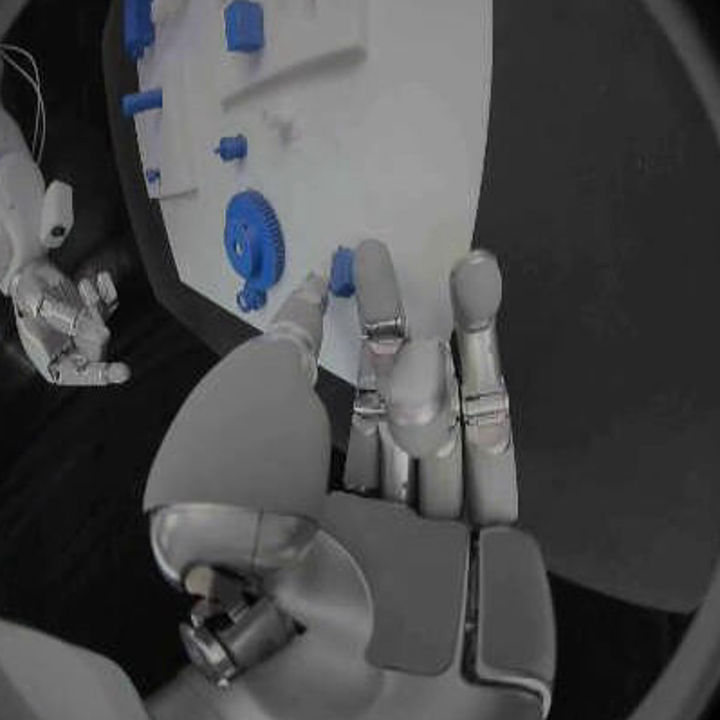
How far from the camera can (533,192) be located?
7.4 centimetres

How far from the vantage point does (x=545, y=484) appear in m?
0.134

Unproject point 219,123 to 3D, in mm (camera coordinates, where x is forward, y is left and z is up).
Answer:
(127, 100, 140)

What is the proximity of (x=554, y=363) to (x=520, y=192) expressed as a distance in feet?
0.222

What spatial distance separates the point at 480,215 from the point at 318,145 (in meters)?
0.085

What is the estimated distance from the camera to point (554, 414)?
11.1 centimetres

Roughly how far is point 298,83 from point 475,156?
0.303ft

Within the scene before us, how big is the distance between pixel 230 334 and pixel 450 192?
0.296 meters

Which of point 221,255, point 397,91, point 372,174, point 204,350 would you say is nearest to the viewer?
point 397,91

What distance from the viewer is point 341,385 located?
205 millimetres

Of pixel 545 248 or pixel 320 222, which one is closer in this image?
pixel 545 248

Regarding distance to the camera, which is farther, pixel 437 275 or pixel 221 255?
pixel 221 255

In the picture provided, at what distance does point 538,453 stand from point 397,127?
0.540 feet

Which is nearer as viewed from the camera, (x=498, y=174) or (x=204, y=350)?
(x=498, y=174)

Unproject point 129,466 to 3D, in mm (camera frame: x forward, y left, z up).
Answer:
(546, 755, -293)

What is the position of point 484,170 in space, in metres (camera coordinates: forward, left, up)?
(0.080, -0.051, 0.060)

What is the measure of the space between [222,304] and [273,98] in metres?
0.206

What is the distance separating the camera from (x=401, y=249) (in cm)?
11.6

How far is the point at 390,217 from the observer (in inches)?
4.34

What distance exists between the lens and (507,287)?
98mm

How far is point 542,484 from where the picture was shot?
13.5 centimetres

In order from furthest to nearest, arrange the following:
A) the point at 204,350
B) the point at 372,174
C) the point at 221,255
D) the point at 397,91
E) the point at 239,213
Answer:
the point at 204,350 → the point at 221,255 → the point at 239,213 → the point at 372,174 → the point at 397,91

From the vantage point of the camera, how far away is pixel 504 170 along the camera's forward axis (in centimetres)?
7.6
